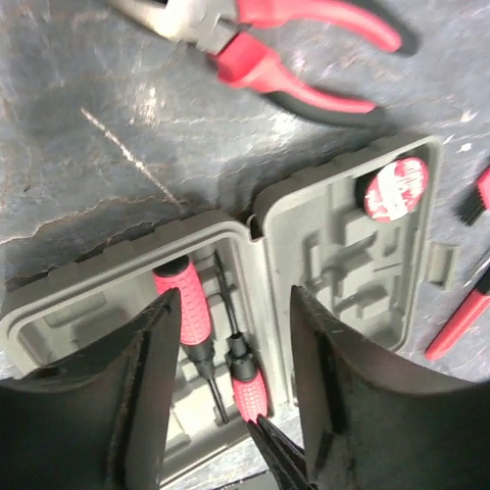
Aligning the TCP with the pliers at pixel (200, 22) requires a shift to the left.
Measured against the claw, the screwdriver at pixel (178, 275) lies left.
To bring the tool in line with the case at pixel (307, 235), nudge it right.
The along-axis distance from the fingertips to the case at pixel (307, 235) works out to nine centimetres.
